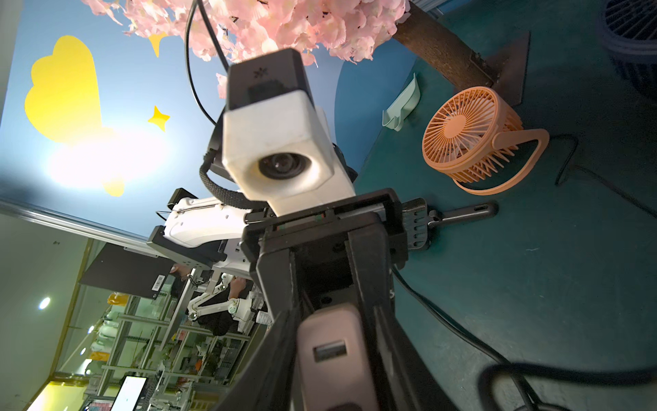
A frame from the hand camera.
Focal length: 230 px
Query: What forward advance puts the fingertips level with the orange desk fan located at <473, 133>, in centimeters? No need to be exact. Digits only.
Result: 27
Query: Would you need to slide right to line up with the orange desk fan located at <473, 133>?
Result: Yes.
